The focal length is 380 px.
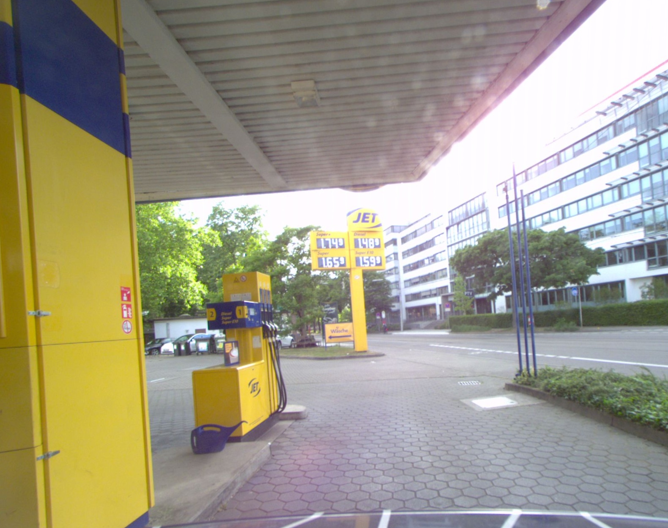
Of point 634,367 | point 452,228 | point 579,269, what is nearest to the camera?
point 634,367

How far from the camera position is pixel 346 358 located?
18.6 m

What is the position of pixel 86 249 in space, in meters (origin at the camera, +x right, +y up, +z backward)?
(-1.50, 0.07, -2.68)

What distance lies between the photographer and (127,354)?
279cm

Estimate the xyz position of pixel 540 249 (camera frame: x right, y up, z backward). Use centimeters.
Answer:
(1630, 118, -2861)

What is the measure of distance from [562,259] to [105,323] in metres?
39.2

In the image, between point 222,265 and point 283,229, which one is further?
point 222,265

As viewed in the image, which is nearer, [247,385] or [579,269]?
[247,385]

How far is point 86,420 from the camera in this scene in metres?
2.43

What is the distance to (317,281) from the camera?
102 ft

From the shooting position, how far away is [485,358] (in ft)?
51.6

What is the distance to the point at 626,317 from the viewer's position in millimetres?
25881

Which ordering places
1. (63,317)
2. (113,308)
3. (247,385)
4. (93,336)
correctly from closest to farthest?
(63,317) → (93,336) → (113,308) → (247,385)

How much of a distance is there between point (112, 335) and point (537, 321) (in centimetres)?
3892

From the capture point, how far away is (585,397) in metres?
5.22

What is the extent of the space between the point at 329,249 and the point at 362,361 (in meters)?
6.26

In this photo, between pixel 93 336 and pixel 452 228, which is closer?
pixel 93 336

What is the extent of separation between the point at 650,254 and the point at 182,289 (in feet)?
144

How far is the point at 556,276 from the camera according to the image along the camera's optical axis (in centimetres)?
2749

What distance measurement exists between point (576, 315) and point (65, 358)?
36.1 meters

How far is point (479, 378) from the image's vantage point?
10.3 m

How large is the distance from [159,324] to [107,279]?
125 ft

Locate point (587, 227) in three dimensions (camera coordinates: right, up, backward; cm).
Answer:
(2694, 400, -3821)
